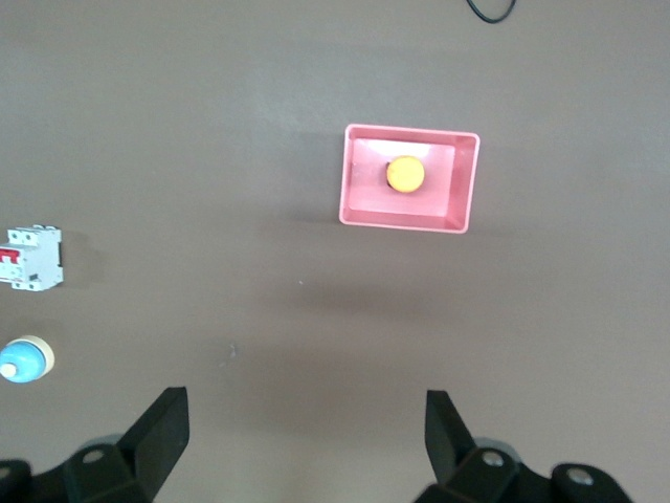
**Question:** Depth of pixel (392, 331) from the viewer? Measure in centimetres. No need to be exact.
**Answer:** 56

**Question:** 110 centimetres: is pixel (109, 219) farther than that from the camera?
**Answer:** No

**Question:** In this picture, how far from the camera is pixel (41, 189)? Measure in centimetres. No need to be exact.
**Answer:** 53

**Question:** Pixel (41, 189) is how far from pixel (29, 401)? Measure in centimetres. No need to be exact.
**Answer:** 32

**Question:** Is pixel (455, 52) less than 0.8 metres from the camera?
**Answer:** Yes

